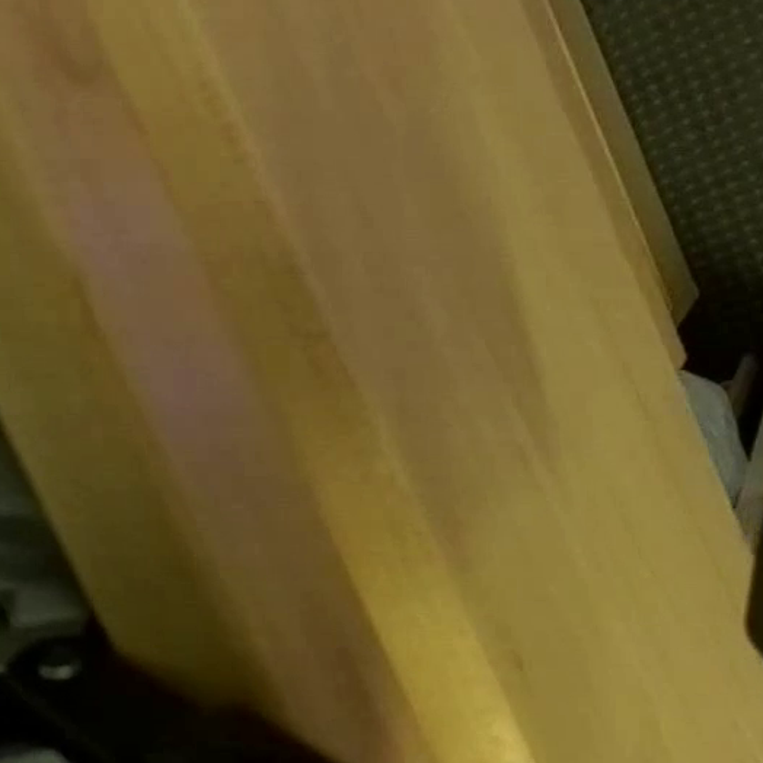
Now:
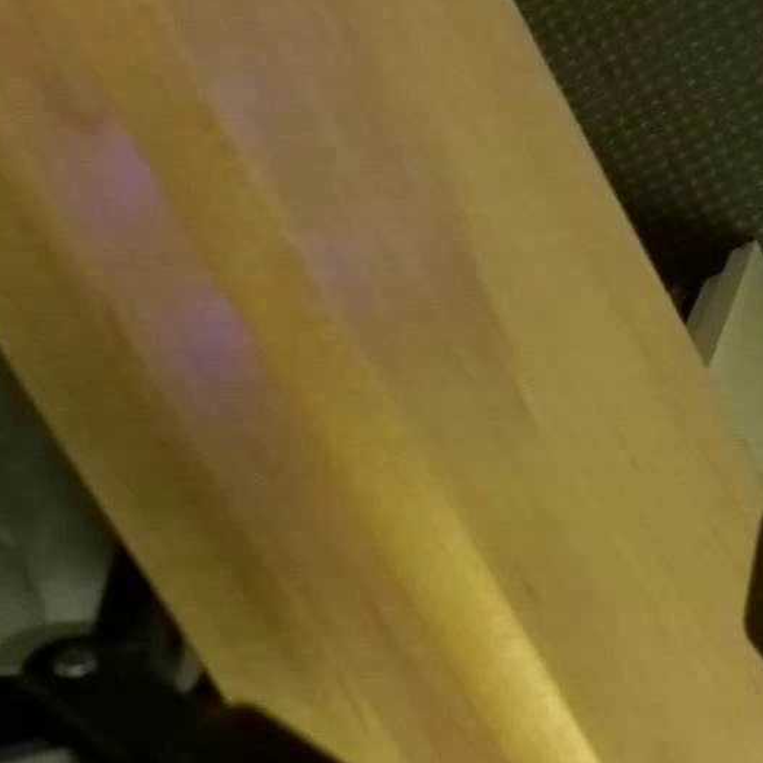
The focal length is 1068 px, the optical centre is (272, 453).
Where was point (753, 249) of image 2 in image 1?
out of view
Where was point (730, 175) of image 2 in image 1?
out of view
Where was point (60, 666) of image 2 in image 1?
on the gripper
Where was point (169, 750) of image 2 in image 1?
on the gripper
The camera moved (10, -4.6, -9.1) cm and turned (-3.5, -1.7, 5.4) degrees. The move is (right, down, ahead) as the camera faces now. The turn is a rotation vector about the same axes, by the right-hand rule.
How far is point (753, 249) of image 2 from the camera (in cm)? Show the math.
Match in image 1: out of view, so can't triangulate
Estimated depth ≈ 142.2 cm
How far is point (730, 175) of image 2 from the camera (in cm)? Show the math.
Match in image 1: out of view, so can't triangulate
Estimated depth ≈ 142.3 cm
